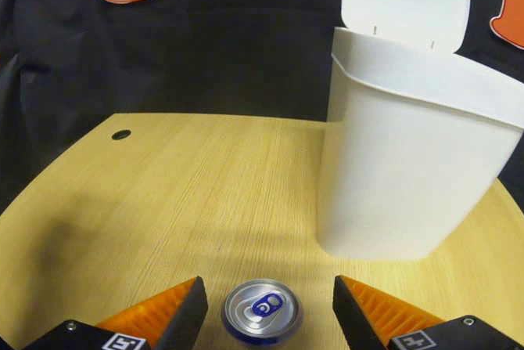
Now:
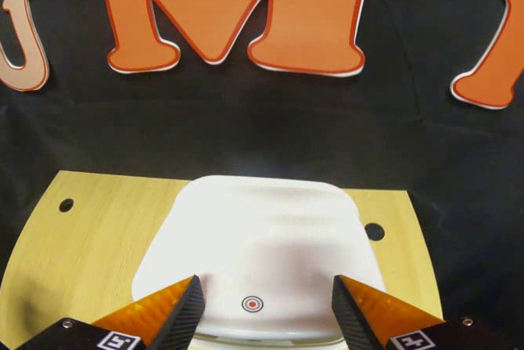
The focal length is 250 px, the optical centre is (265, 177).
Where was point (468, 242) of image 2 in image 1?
hidden
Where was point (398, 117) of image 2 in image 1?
hidden
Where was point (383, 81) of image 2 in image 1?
hidden
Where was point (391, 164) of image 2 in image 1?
hidden
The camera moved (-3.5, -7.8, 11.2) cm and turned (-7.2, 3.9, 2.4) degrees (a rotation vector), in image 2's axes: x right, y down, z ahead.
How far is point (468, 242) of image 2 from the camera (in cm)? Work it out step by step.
In image 1: hidden, so can't triangulate
Depth by eye: about 52.2 cm
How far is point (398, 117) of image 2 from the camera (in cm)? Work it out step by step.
In image 1: hidden, so can't triangulate
Depth by eye: about 35.2 cm
